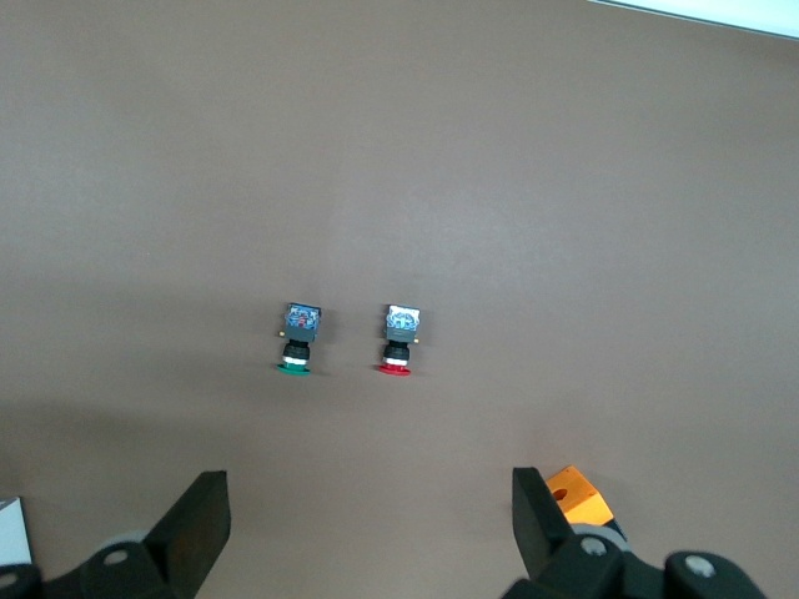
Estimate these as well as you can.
Projected onto the approach axis, the distance from the fingertips to the orange block comes to 13 inches.
Getting the TCP in line with the orange block takes 8 inches to the right and 8 inches down.
